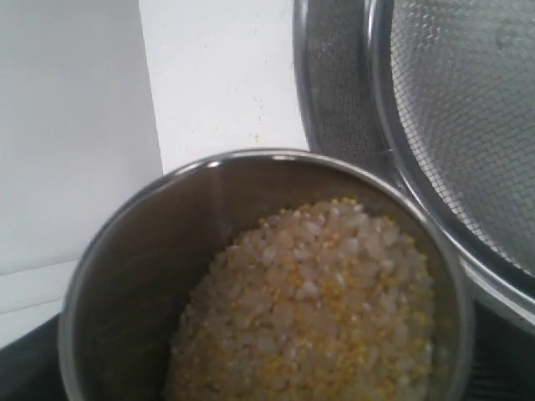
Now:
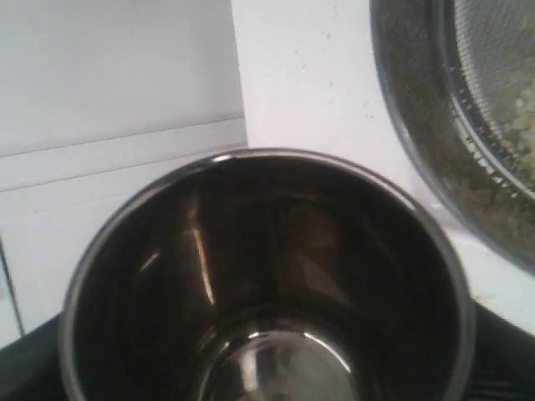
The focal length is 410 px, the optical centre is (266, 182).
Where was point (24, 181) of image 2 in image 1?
out of view
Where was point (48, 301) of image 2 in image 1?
out of view
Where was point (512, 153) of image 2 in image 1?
[501, 257]
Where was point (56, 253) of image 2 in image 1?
out of view
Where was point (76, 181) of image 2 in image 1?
out of view
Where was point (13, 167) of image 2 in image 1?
out of view
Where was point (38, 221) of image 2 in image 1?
out of view
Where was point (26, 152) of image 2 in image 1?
out of view
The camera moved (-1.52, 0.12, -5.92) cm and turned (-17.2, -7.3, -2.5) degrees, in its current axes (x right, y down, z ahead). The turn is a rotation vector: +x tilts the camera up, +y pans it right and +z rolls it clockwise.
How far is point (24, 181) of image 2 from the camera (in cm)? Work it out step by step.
In image 1: out of view, so can't triangulate
Estimated depth ≈ 80.4 cm
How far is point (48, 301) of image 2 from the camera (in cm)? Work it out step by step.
In image 1: out of view, so can't triangulate
Estimated depth ≈ 85.3 cm
